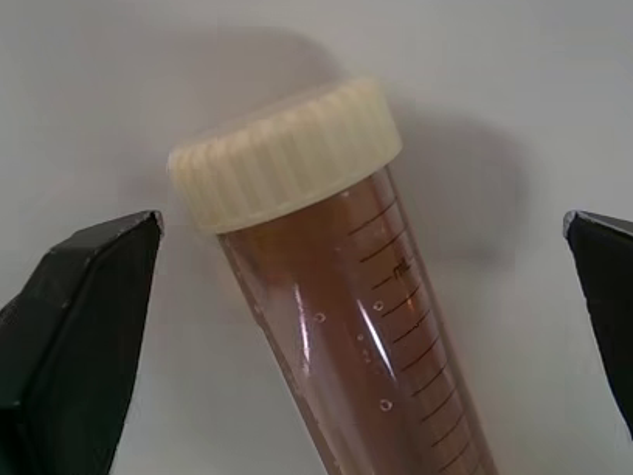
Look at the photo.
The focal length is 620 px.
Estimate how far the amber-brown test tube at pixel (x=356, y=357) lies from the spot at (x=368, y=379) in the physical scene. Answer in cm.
0.5 cm.
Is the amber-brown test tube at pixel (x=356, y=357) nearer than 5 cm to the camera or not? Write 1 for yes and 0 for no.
0
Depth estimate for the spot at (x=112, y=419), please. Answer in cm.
8.1 cm.
